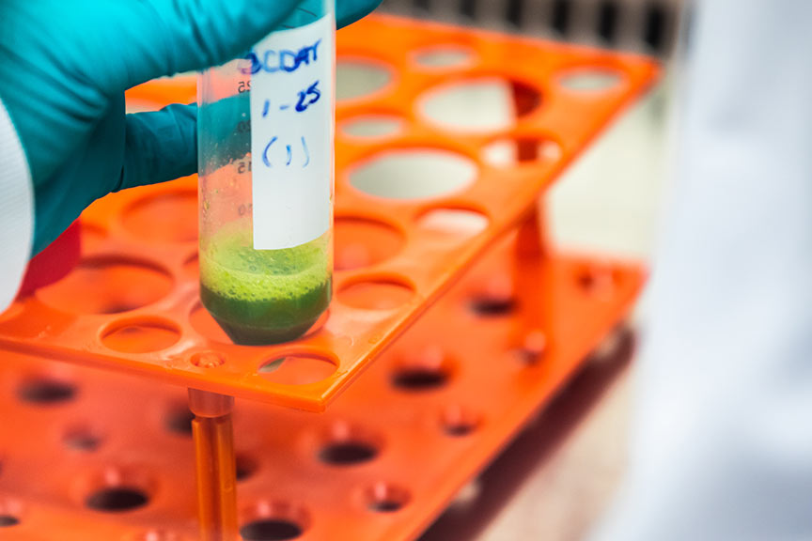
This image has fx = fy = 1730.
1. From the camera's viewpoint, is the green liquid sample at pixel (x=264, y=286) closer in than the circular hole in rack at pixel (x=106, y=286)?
Yes.
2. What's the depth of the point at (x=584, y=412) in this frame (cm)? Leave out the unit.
46.4
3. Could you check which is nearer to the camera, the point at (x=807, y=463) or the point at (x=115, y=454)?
point at (x=807, y=463)
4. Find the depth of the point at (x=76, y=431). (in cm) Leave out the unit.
42.3
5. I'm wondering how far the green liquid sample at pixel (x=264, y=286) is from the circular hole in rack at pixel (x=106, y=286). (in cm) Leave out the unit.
13.3
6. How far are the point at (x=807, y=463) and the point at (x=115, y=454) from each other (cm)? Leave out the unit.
17.2
